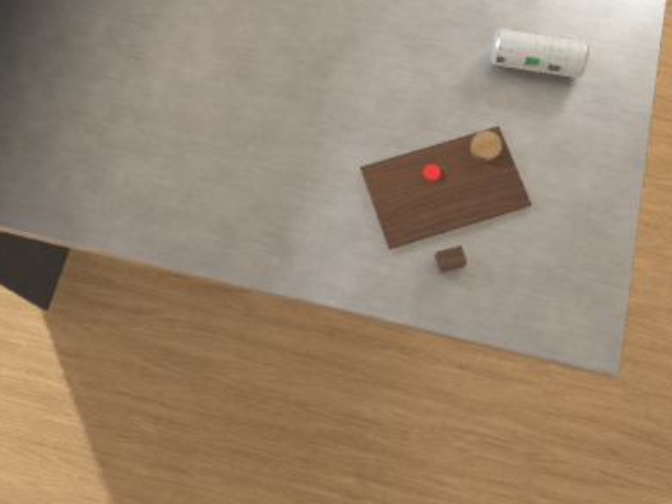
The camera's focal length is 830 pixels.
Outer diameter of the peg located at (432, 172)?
Around 2.3 cm.

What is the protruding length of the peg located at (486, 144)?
Around 1.4 cm.

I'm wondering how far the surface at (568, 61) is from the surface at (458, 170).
Around 22.9 cm.

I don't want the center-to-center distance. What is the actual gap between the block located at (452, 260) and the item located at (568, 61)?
Around 28.7 cm.

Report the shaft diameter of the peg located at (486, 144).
Around 4.2 cm.

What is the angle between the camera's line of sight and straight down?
Around 15 deg.

